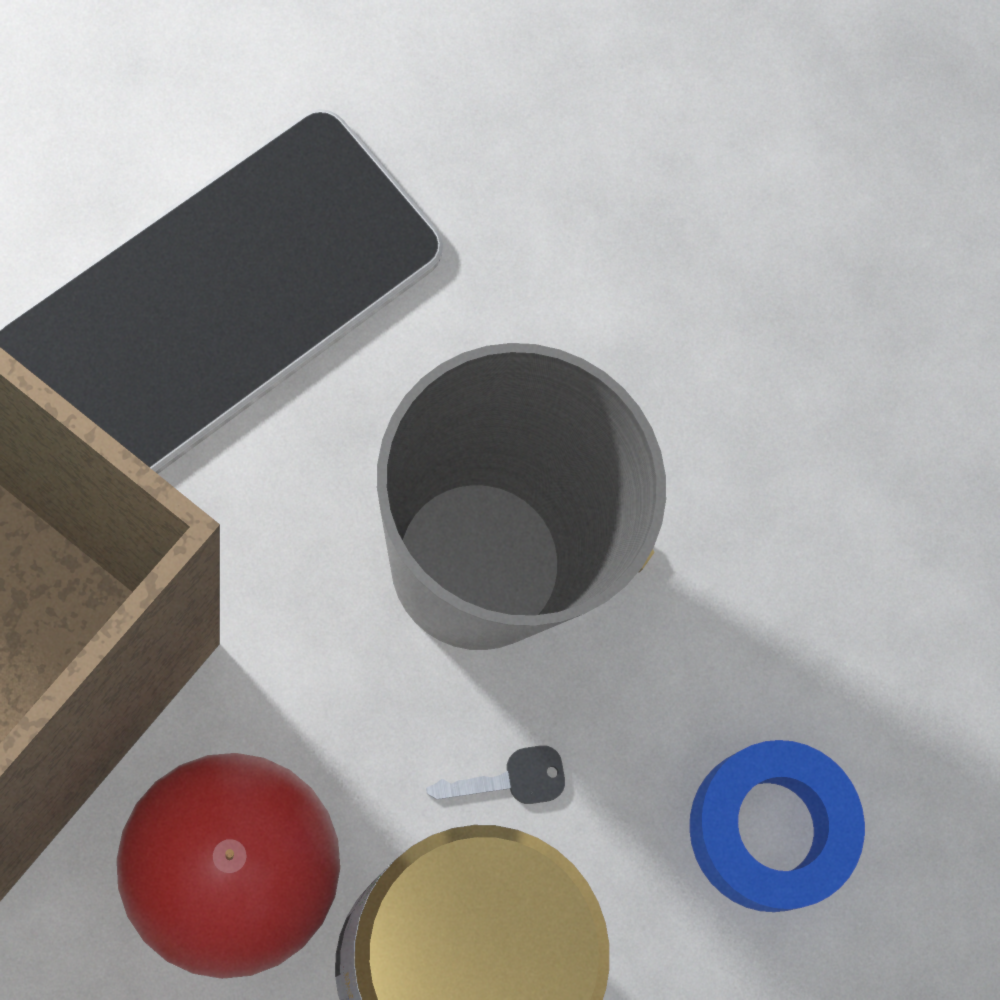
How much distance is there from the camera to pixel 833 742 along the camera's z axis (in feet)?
2.350

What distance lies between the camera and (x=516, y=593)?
2.331ft

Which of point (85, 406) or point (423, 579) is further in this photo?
point (85, 406)

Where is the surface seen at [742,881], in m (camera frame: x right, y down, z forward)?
(0.082, 0.129, 0.680)

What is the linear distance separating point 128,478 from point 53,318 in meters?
0.193

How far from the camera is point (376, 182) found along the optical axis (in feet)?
2.424

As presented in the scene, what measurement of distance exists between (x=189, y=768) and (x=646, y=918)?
0.169 m

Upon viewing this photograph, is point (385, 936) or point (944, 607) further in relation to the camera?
point (944, 607)

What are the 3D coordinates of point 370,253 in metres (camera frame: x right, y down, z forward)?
(-0.047, -0.090, 0.731)

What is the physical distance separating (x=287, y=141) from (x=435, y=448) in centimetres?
14.5

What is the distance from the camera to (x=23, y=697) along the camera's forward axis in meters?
0.679

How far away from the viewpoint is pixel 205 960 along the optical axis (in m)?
0.621

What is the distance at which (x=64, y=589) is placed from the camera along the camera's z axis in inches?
27.19

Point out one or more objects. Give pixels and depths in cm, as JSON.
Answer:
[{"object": "key", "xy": [516, 778], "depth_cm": 69.5}, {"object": "cup", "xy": [516, 493], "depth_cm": 71.8}]

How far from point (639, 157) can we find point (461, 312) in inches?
3.73

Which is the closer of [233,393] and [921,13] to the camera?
[233,393]

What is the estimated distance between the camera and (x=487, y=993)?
22.44 inches

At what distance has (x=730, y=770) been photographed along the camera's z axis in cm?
68.9
